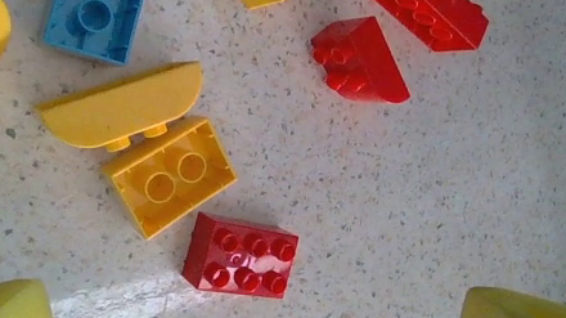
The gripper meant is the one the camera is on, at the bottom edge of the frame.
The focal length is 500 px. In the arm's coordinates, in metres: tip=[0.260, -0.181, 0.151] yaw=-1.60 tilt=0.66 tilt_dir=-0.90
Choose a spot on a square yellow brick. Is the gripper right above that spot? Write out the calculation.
Square yellow brick: at (169, 177)
Going straight down, the gripper lands at: (89, 187)
Error right in the picture: about 0.028 m
Error up in the picture: about 0.006 m
Picture right, in the arm's axes = (cos(yaw), sin(yaw)) = (cos(-1.60), sin(-1.60)) = (-0.029, -1.000)
Picture up, in the arm's axes = (-sin(yaw), cos(yaw)) = (1.000, -0.029)
Move = error right * picture right + error up * picture up = 0.028 * (-0.029, -1.000) + 0.006 * (1.000, -0.029) = (0.005, -0.028) m
Target = tip + move = (0.260, -0.181) + (0.005, -0.028) = (0.265, -0.209) m
Distance to move = sqrt(0.005^2 + (-0.028)^2) = 0.028 m
Lined up (within 0.02 m)? 0.028 >= 0.02, so no
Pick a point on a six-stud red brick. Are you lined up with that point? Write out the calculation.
Six-stud red brick: at (242, 256)
Going straight down, the gripper lands at: (89, 187)
Error right in the picture: about 0.065 m
Error up in the picture: about -0.035 m
Picture right, in the arm's axes = (cos(yaw), sin(yaw)) = (cos(-1.60), sin(-1.60)) = (-0.029, -1.000)
Picture up, in the arm's axes = (-sin(yaw), cos(yaw)) = (1.000, -0.029)
Move = error right * picture right + error up * picture up = 0.065 * (-0.029, -1.000) + (-0.035) * (1.000, -0.029) = (-0.037, -0.064) m
Target = tip + move = (0.260, -0.181) + (-0.037, -0.064) = (0.223, -0.245) m
Distance to move = sqrt((-0.037)^2 + (-0.064)^2) = 0.074 m
Lined up (within 0.02 m)? 0.074 >= 0.02, so no
